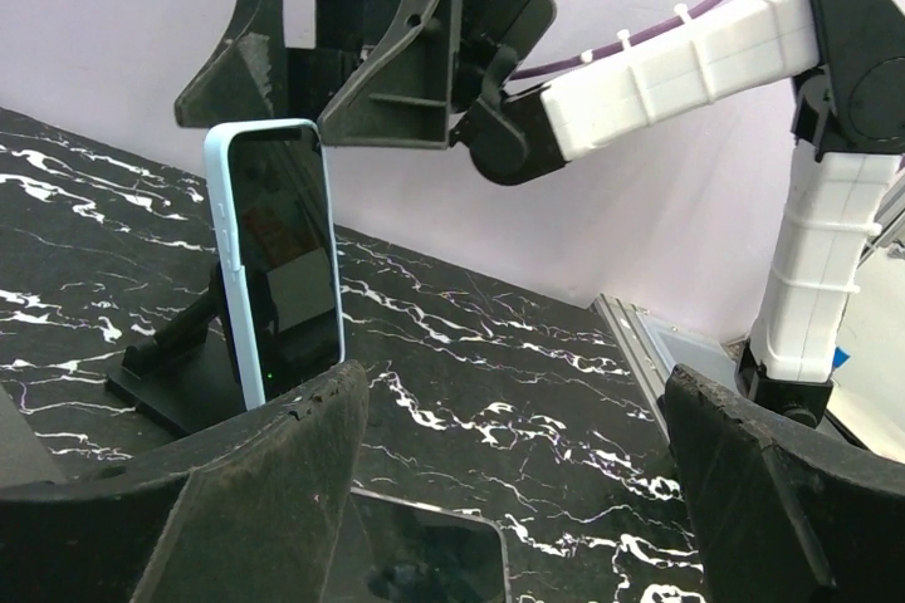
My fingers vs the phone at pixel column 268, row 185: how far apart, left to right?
Left: 4.7 inches.

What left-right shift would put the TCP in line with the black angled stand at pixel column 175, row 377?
Left: 8.2 inches.

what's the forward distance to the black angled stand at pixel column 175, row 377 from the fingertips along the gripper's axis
3.6 inches.

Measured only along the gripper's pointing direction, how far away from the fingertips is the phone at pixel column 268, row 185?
5.0 inches.

